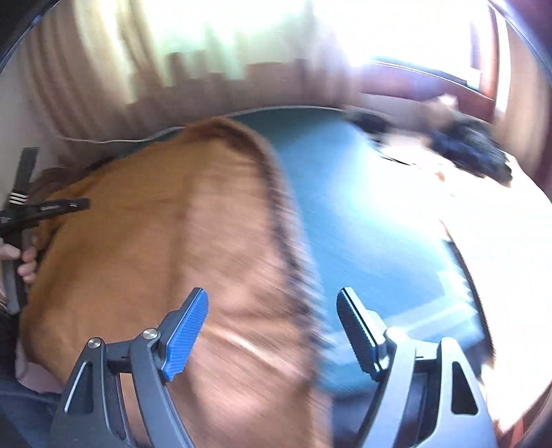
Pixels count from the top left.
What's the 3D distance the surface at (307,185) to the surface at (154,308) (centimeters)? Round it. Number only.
17
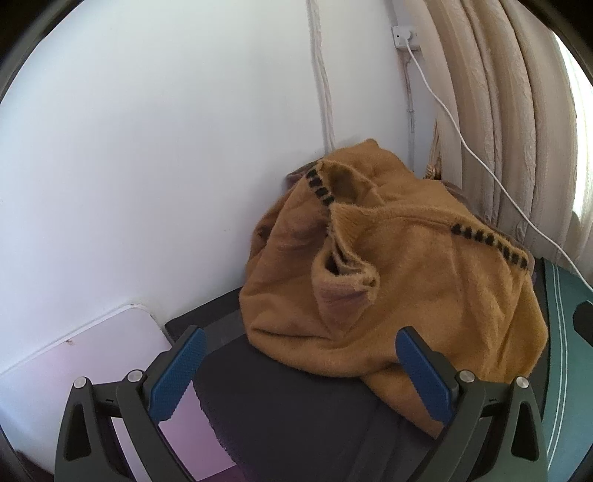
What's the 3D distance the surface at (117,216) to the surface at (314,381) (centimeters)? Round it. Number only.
33
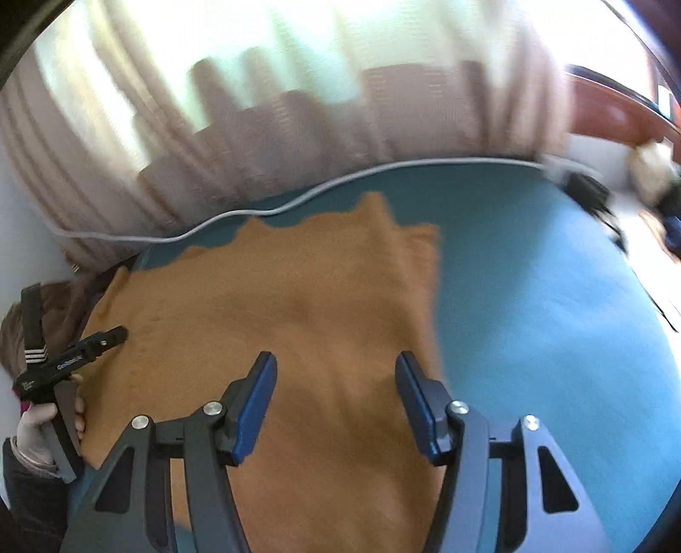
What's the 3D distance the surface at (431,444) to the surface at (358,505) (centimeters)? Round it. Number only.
8
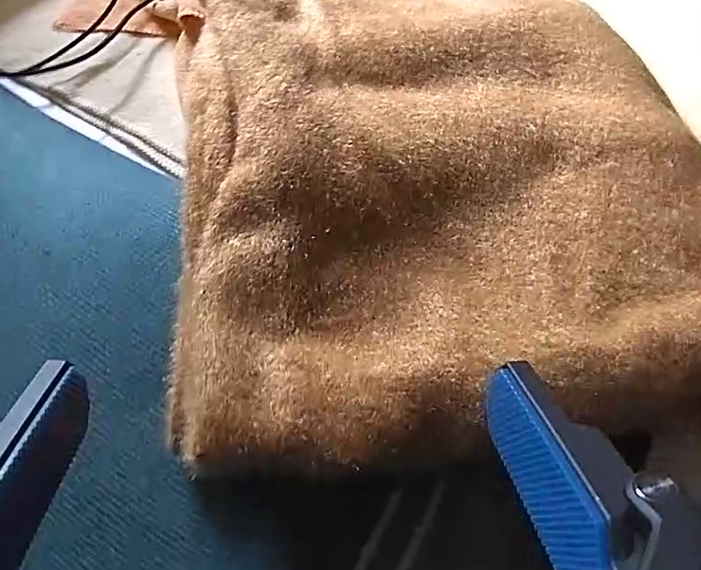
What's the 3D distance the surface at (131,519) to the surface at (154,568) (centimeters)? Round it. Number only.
2
